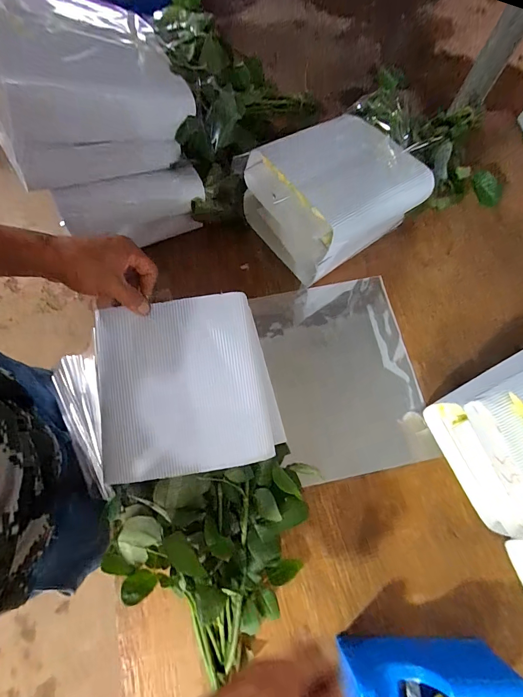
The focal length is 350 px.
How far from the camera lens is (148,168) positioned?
0.496 meters

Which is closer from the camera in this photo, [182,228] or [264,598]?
[264,598]

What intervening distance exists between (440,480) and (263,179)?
533mm

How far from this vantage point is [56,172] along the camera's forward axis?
0.444m

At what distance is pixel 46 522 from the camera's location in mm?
395

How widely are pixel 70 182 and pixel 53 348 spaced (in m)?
1.118

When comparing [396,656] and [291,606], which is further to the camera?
[291,606]

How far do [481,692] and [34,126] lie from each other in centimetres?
79.3

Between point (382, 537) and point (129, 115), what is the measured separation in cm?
65.2

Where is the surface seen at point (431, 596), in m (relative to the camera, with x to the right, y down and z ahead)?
(0.234, 0.342, 0.482)

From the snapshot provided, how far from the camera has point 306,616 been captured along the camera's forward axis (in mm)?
475

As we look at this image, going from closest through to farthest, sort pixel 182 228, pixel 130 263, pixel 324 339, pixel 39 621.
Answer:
pixel 130 263, pixel 182 228, pixel 324 339, pixel 39 621

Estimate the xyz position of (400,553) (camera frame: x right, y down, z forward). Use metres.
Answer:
(0.200, 0.295, 0.502)

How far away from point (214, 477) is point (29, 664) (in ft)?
3.772

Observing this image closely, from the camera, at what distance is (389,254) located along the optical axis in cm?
64.2

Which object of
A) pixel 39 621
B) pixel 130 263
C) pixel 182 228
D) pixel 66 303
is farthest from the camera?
pixel 66 303

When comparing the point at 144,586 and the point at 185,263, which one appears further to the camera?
the point at 185,263

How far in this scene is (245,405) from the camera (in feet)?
1.456

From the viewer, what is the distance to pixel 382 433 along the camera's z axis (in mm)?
681

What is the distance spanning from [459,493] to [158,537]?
43.1 centimetres

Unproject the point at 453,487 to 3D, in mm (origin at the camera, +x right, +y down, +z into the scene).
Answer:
(286, 207, 521)

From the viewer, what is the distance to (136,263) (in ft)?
1.335

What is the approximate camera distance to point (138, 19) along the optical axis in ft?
1.393
